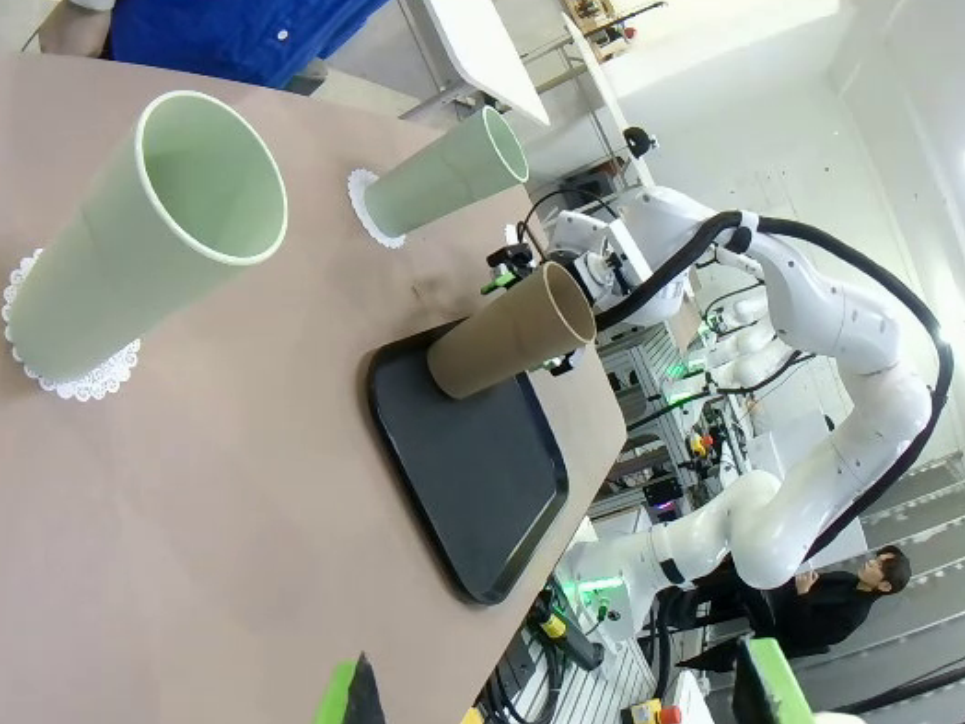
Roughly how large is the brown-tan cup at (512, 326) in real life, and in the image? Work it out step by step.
Actual size: about 16.8 cm
Opposite edges: (429, 364), (584, 295)
Apparent size = sqrt((584 - 429)^2 + (364 - 295)^2) = 170 px
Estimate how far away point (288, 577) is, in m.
0.405
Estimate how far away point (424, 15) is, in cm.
118.3
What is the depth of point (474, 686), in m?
0.547
